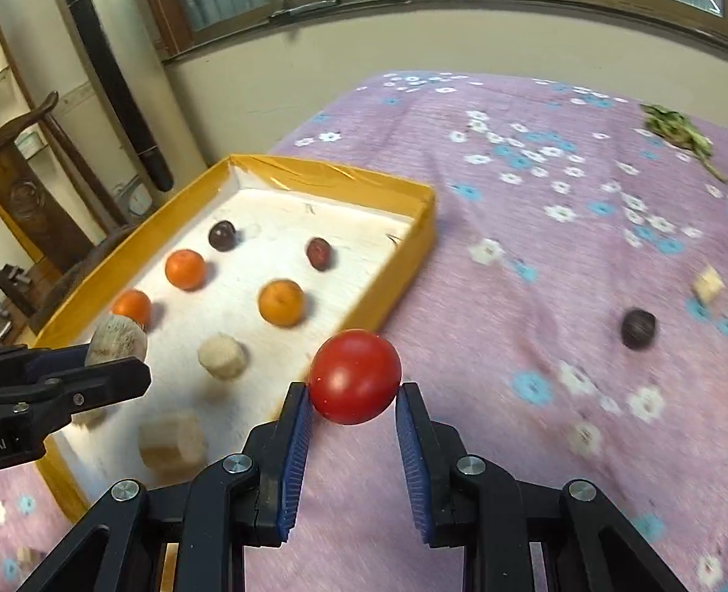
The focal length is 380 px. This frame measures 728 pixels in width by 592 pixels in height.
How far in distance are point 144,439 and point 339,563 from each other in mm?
123

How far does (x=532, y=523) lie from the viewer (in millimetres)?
65

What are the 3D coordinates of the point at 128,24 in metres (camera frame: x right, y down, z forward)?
(-1.058, -1.246, 1.117)

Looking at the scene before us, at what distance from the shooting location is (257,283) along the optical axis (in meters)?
0.28

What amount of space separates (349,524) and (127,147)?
1.96 meters

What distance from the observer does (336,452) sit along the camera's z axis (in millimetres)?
186

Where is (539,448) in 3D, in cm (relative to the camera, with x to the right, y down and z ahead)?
(9.0, 7.7, 16.4)

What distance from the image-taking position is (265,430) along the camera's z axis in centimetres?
9.5

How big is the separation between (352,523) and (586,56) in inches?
49.14

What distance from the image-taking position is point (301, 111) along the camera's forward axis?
1454 millimetres

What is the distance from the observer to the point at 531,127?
1.243 ft

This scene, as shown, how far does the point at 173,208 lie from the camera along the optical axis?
317 mm

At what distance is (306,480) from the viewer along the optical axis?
17.8cm

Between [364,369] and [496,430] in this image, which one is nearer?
[364,369]

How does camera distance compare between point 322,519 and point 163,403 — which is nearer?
point 322,519

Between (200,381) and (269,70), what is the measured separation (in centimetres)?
153.0

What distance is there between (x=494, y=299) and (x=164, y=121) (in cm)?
184.2

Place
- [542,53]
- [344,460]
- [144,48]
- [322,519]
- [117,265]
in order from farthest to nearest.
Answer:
[144,48], [542,53], [117,265], [344,460], [322,519]

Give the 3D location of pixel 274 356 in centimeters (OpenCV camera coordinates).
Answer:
(-5.7, 3.9, 23.3)

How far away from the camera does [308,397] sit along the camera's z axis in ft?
0.37

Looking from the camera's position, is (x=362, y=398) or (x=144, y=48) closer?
(x=362, y=398)

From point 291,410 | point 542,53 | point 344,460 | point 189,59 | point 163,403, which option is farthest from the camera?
point 189,59

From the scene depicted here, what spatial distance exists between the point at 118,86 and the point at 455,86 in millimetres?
1553
